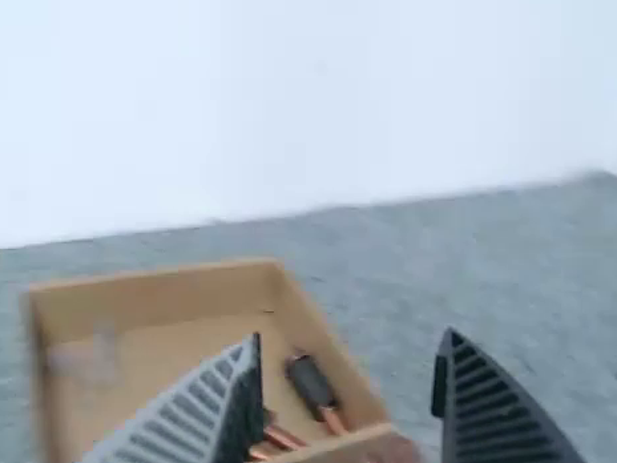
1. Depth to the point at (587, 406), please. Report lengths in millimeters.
387 millimeters
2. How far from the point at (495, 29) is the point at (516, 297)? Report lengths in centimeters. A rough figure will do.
26 centimeters
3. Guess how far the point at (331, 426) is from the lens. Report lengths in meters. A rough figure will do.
0.34 meters
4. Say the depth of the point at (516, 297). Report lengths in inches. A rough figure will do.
19 inches
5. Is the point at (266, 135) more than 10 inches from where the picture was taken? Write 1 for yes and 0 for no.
1
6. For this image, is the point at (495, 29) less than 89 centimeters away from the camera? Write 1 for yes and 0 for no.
1
